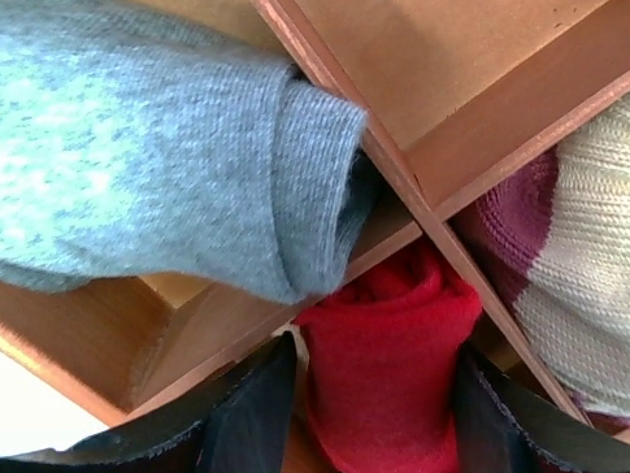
Exchanging the rolled bright red sock at (387, 376) with the grey sock at (147, 142), does the grey sock at (147, 142) travel toward the image's left or right side? Return JSON. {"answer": "right"}
Suppose the rolled bright red sock at (387, 376) stays put and the grey sock at (147, 142) gets nudged away from it. Seen from the camera, does the grey sock at (147, 142) slide right or left? Return JSON. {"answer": "left"}
If the tray at (498, 142) were pushed to the right in the image, would it end up nearer the photo's centre? Return JSON. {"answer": "no"}
